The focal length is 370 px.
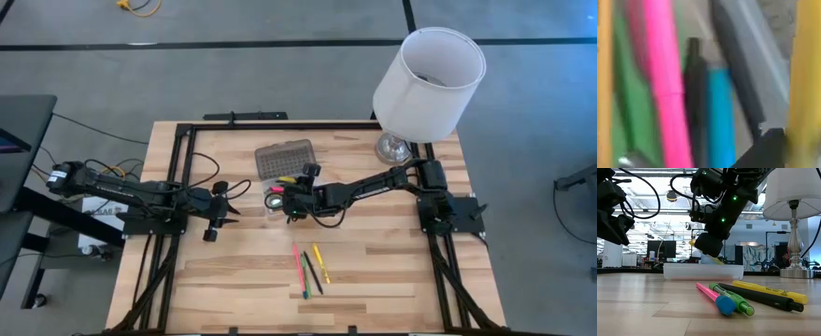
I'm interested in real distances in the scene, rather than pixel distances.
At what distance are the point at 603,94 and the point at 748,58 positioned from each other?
0.07 meters

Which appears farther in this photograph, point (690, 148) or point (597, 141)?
point (690, 148)

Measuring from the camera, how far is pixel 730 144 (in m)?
0.17

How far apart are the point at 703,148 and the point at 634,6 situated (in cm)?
6.6

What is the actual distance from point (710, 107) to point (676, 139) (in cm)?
2.5

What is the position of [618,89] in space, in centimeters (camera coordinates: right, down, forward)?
(-3.4, 0.2, 15.1)

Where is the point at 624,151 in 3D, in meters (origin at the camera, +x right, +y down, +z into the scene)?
(-0.032, 0.026, 0.149)

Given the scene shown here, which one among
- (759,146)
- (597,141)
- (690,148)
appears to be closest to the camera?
(759,146)

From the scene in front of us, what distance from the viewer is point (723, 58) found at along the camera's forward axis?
0.17 metres

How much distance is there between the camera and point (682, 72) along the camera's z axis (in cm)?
16.9

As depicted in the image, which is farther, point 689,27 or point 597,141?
point 689,27

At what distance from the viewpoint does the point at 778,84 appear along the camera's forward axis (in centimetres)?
16.5

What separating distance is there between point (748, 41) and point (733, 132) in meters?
0.04

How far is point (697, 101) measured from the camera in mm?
164

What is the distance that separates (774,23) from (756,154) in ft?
0.48

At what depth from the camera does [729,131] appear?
167 mm

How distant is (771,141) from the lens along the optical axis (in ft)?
0.31

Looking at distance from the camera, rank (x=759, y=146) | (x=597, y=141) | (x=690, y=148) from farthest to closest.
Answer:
(x=690, y=148) > (x=597, y=141) > (x=759, y=146)

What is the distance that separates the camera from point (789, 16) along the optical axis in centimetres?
22.5

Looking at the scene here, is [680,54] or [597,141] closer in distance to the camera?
[597,141]

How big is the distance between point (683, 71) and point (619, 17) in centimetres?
3.5

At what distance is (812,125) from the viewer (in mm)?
97

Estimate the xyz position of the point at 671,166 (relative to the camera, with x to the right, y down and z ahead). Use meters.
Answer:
(-0.014, 0.032, 0.146)
